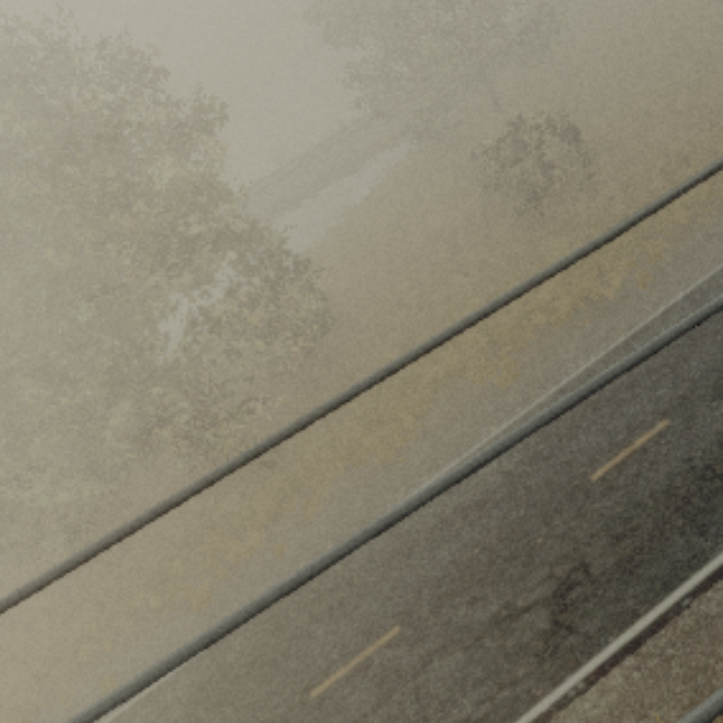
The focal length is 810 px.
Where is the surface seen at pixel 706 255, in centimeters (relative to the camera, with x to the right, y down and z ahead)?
(992, -304, 2178)

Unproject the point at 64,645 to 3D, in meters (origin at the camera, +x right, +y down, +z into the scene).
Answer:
(-7.57, 7.45, 25.21)

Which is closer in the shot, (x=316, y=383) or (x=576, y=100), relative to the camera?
(x=316, y=383)

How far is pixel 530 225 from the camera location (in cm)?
2862

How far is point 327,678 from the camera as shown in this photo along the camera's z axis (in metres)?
18.5

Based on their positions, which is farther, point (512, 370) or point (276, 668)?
point (512, 370)

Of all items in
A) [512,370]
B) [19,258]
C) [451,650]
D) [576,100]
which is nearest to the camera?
[451,650]

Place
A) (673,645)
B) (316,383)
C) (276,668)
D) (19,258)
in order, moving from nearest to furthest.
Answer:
(673,645) → (276,668) → (19,258) → (316,383)

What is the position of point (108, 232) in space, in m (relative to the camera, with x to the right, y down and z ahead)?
(-5.81, -3.24, 21.15)

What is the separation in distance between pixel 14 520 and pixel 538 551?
51.6 feet

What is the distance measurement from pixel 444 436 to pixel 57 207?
11313 millimetres

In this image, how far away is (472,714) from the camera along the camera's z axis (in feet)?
51.9

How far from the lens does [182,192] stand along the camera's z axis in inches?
895

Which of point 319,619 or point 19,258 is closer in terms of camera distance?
point 319,619

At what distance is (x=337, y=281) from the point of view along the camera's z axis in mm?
33801

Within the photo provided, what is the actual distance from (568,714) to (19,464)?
57.2ft

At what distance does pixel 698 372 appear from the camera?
1834cm
